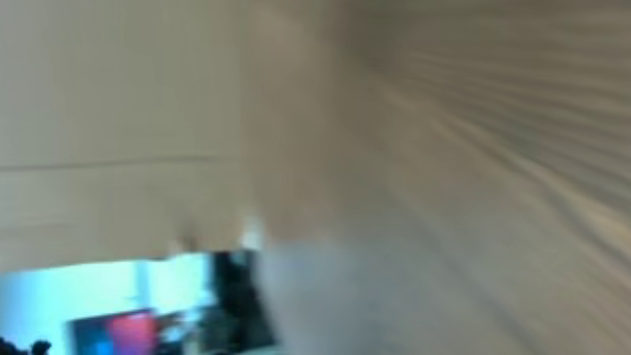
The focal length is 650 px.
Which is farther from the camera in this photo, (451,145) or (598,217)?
(451,145)

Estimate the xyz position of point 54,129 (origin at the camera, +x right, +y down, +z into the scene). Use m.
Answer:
(-0.348, -0.065, 0.888)

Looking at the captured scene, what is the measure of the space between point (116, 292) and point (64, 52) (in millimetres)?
2886

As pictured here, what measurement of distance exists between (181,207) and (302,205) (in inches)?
13.61

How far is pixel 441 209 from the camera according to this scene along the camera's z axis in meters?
0.349

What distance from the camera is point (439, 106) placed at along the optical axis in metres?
0.342

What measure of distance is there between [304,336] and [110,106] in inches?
16.64

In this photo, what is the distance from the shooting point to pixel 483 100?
0.296 meters

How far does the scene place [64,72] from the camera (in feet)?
2.841

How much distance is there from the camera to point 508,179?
0.280 meters

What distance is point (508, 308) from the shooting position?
28.7cm

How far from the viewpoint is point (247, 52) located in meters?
0.905

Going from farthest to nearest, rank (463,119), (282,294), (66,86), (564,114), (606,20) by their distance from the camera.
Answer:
(66,86), (282,294), (463,119), (564,114), (606,20)

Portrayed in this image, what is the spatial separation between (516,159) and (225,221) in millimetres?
750

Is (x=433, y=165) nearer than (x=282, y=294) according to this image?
Yes

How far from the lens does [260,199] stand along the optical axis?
3.003 ft

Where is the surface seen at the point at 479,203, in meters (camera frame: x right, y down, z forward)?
(0.079, 0.012, 0.306)

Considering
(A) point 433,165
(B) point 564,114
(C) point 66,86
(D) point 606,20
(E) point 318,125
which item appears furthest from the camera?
(C) point 66,86

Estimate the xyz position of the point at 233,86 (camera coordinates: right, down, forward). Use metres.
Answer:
(-0.115, -0.130, 0.918)

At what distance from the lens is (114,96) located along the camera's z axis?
88.9 cm

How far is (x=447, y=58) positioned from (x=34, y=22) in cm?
68.0

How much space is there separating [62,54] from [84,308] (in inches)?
117.81

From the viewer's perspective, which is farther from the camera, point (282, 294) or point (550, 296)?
point (282, 294)
